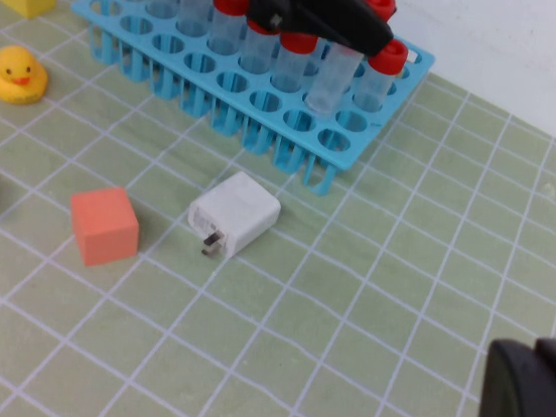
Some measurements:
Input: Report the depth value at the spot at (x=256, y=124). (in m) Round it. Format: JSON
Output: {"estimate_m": 0.50}
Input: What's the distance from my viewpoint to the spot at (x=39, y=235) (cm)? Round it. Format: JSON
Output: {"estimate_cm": 42}
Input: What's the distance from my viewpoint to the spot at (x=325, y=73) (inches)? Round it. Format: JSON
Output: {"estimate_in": 18}
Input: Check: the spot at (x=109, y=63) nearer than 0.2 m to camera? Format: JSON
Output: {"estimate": false}
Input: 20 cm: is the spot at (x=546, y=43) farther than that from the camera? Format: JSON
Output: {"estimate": true}
